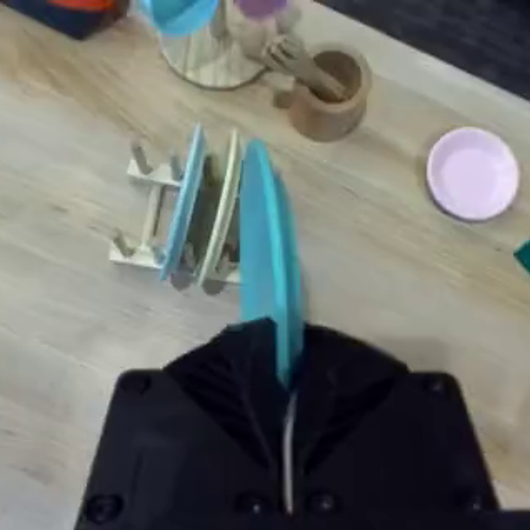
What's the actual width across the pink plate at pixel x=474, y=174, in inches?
Approximately 3.0 inches
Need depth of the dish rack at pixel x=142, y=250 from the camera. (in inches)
Approximately 18.6 inches
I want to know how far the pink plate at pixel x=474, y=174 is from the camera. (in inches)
Approximately 20.2 inches
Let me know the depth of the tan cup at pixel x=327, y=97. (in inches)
Approximately 18.9 inches
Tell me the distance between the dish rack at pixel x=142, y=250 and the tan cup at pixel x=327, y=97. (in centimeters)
Approximately 18.8 centimeters
